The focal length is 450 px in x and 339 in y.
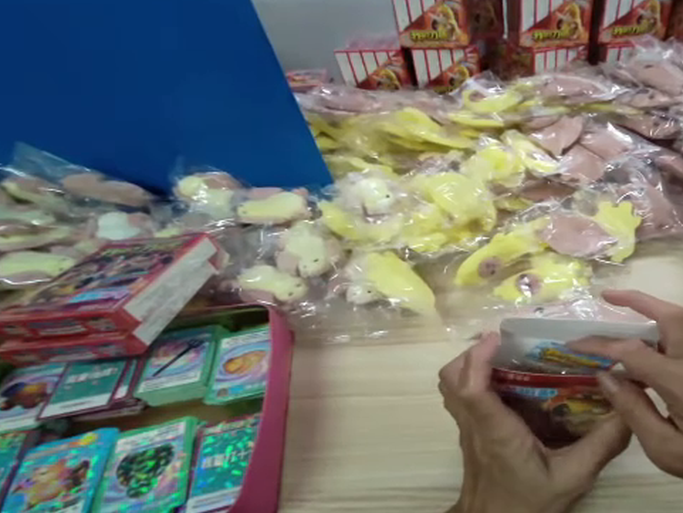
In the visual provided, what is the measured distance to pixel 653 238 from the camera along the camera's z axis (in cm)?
49.7

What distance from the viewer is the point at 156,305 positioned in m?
0.502

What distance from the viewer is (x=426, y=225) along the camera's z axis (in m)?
0.523

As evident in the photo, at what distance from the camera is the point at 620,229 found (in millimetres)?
484

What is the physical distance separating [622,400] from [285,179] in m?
0.559

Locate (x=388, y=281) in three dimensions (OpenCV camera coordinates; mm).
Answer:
(51, 36, 508)

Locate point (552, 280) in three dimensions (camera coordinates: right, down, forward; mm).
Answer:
(231, 38, 465)

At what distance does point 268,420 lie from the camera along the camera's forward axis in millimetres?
410

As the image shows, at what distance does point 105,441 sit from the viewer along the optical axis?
18.86 inches

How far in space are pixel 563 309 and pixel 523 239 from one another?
0.125m

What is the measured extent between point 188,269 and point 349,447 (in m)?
0.280

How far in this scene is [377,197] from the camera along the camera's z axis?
53.6 centimetres

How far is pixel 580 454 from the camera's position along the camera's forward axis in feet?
0.765

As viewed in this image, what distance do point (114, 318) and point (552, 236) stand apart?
431 millimetres

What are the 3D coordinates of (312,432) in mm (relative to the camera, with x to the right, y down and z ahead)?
(-21, 209, 443)

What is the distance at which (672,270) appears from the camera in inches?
18.61
